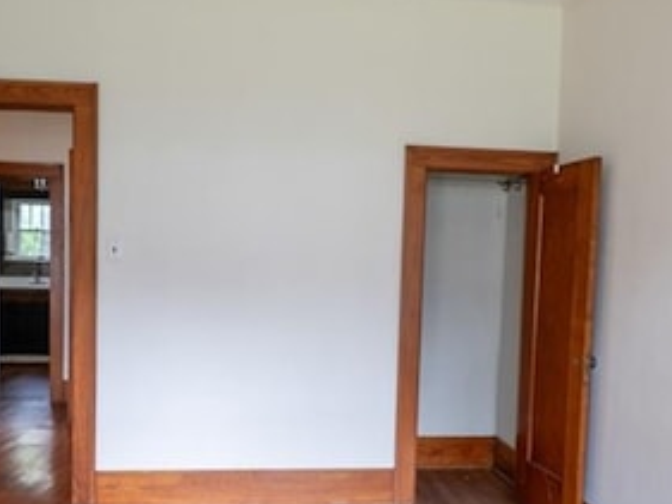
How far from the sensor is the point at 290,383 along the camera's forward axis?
3.87 meters

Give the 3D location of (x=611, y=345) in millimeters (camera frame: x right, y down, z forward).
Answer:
(1288, 441, 3324)

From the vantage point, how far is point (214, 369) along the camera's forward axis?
12.5 feet

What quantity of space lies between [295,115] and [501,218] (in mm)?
1702

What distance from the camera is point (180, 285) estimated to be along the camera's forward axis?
3.80 metres

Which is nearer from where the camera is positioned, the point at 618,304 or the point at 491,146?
the point at 618,304

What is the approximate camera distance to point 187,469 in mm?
3787

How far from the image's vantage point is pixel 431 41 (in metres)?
3.99

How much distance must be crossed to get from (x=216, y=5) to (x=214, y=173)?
85 centimetres

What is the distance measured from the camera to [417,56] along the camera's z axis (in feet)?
13.0

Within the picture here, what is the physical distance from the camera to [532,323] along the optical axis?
13.1ft

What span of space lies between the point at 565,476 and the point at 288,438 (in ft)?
4.76

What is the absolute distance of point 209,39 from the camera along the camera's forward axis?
3.83 metres

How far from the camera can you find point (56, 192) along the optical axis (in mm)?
6234

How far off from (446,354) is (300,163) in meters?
1.73

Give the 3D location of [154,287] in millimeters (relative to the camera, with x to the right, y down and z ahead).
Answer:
(-943, 196, 3786)

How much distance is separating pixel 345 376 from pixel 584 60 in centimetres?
207

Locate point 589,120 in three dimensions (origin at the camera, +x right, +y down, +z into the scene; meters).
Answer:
(1.29, -0.66, 3.69)

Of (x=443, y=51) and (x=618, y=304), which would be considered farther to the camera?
(x=443, y=51)

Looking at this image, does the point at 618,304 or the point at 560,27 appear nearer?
the point at 618,304

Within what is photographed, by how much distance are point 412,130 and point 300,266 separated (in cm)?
96
